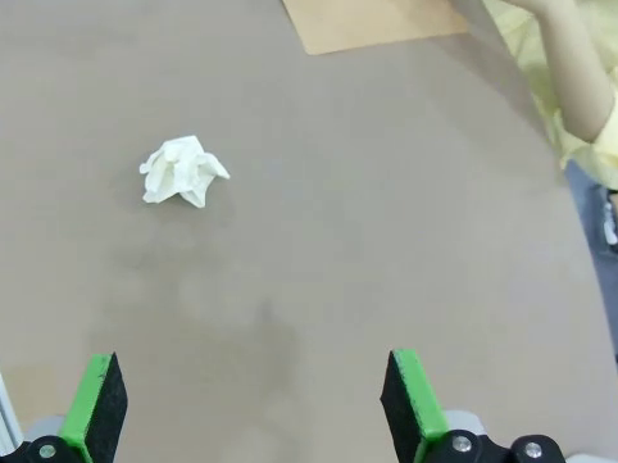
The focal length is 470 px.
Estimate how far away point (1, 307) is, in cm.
32.5
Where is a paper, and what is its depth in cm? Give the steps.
Pixel: (180, 168)
Edges: (155, 153), (204, 205)
Size in the image = √((204 − 155)² + (205 − 153)²) = 71 px
Real size ≈ 5.7 cm
Depth = focal length × real size / size in the image = 470 × 5.7 / 71 = 37.7 cm
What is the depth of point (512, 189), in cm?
43.1
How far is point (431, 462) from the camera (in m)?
0.09
